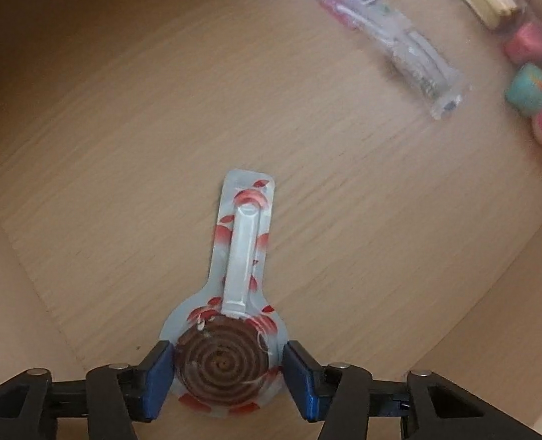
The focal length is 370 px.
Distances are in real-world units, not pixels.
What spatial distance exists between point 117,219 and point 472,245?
18.1 cm

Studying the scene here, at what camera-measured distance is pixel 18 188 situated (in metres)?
0.15

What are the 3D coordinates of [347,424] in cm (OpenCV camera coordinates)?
(1.7, 4.3, 6.9)

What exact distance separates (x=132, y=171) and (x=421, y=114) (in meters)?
0.15

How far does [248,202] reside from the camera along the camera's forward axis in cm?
16.1

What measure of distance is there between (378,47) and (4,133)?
209 mm

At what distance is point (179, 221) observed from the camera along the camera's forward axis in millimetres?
161

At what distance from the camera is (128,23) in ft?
0.56

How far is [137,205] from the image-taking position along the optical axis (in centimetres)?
16.0

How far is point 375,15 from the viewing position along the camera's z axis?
0.19m

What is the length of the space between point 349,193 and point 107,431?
14.5 cm

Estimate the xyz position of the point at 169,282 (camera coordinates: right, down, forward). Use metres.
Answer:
(-0.044, 0.027, 0.157)

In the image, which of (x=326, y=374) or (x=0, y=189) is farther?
(x=0, y=189)

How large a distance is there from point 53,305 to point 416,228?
7.10 inches

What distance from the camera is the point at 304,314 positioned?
164 millimetres

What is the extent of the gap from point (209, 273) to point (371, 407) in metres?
0.09

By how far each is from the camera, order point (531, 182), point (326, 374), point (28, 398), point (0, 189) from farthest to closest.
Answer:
point (531, 182), point (0, 189), point (326, 374), point (28, 398)

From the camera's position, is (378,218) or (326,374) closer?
(326,374)

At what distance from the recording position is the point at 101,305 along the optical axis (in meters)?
0.15

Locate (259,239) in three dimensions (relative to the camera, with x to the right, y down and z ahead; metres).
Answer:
(-0.005, 0.008, 0.160)

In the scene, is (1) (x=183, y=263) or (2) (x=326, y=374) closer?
(2) (x=326, y=374)

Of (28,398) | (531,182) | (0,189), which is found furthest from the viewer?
(531,182)

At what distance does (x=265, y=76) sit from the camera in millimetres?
176
